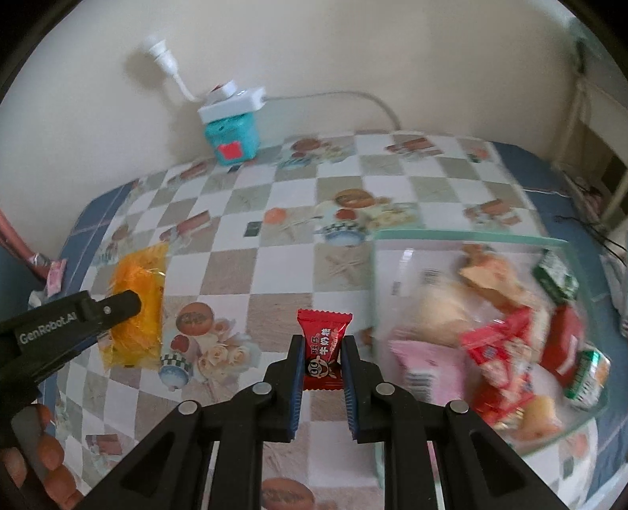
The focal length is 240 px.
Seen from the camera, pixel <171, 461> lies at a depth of 3.8 cm.
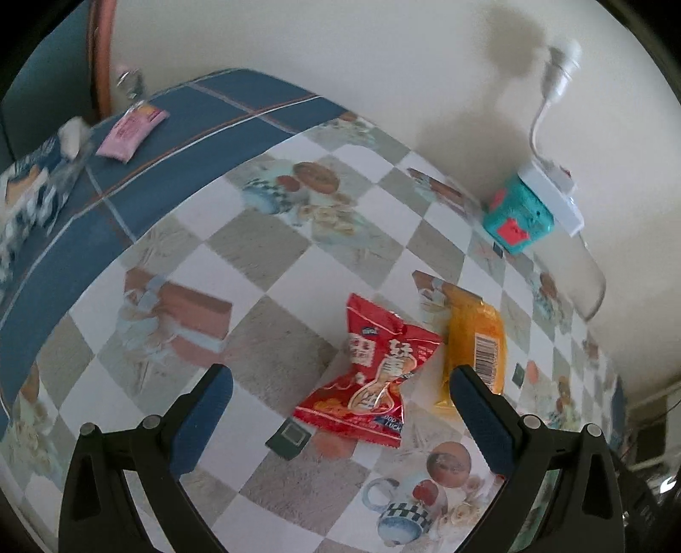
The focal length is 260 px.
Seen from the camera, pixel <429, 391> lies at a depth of 18.9 cm.
